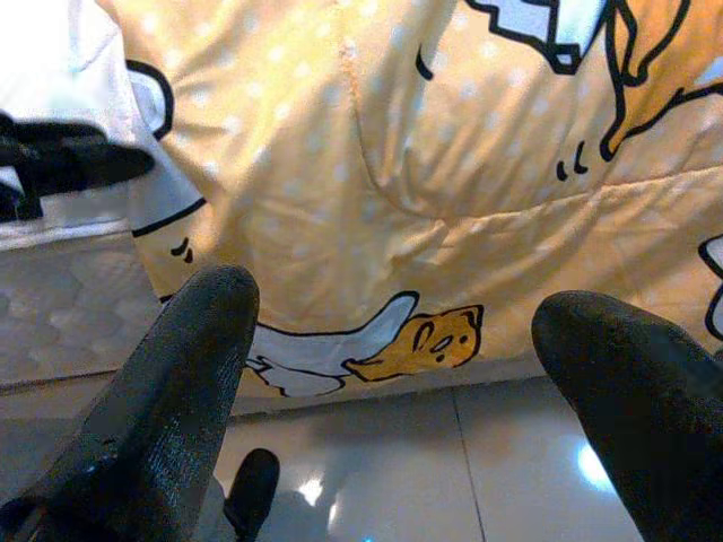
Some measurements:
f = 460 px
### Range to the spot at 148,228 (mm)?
That's 311 mm.

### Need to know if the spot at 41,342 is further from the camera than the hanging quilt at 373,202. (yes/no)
yes

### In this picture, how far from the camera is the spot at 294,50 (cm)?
Its depth is about 25.4 cm.

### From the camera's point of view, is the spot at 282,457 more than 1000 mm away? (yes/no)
no

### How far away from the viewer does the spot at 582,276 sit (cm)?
It's about 37.3 cm away.

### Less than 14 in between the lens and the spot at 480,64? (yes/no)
yes

